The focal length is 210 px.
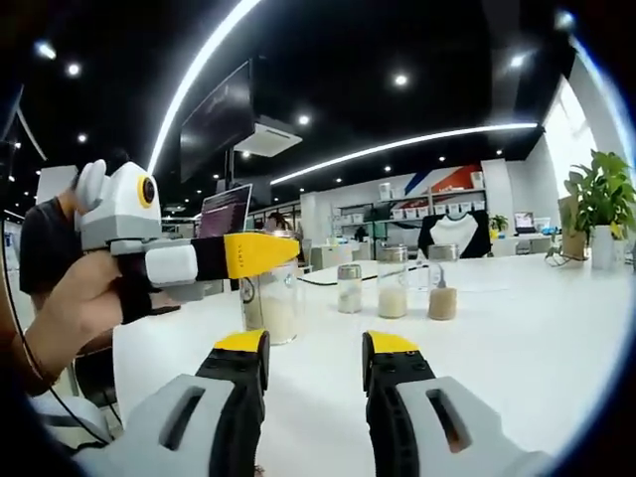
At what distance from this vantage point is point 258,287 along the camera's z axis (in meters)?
0.143

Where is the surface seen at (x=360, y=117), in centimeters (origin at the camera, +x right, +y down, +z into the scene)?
(75.7, -203.7, 306.7)

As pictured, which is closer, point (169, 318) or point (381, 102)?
point (169, 318)

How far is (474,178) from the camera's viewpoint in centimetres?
364.6

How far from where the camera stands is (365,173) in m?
5.393

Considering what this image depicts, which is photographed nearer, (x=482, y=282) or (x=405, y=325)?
(x=405, y=325)

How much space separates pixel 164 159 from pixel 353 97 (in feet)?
12.594

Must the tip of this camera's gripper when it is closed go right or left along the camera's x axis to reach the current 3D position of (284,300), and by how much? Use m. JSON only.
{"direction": "left", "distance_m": 0.034}

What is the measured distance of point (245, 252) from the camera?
11.8cm

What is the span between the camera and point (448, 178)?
4278mm

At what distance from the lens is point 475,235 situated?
0.866 m

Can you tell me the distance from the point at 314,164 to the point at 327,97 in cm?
232.7

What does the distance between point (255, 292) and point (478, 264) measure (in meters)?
0.882

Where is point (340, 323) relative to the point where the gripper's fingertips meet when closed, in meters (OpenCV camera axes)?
(0.031, 0.090, 0.208)

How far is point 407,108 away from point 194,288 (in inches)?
146.48

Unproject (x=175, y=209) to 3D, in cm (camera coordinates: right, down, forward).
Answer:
(-410.7, -85.8, 513.4)

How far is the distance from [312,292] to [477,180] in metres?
5.016

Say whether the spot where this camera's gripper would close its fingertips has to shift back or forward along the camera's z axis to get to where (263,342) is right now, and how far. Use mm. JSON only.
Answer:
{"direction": "back", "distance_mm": 34}

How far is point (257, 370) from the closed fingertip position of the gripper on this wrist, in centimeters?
6.7

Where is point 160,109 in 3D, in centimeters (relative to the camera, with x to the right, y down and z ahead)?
(-218.5, -181.6, 192.3)

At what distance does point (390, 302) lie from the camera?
1.074 feet

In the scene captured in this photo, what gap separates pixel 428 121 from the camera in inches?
117.09

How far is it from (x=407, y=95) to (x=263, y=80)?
2.065 m

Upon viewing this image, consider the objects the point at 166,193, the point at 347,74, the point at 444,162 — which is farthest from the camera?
the point at 166,193

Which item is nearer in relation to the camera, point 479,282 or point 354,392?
point 354,392

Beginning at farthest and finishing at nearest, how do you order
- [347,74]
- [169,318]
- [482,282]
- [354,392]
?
[347,74]
[482,282]
[169,318]
[354,392]

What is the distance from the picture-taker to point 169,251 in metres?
0.099
